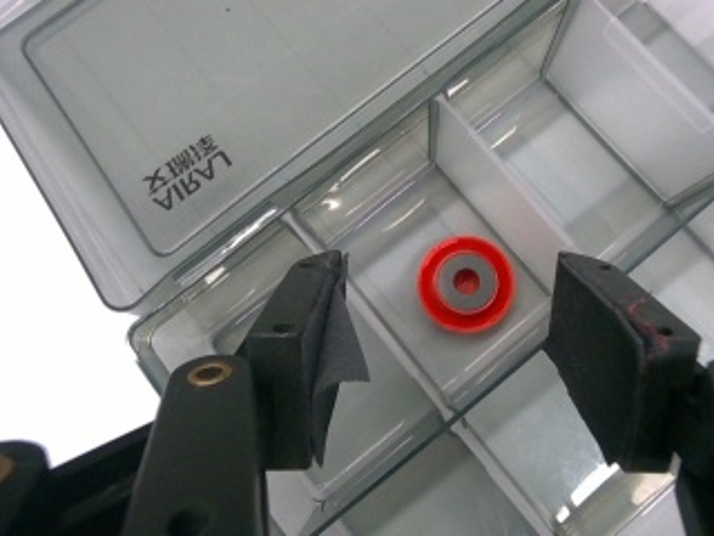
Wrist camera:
Input: i need the depth for the point at column 333, row 376
Output: Approximately 8.7 cm.
Input: Is the point at column 485, row 56 set back farther from the camera than the point at column 208, row 400?
Output: yes
Input: The point at column 14, row 342 is how far from the camera?
Output: I'd say 16.9 cm.
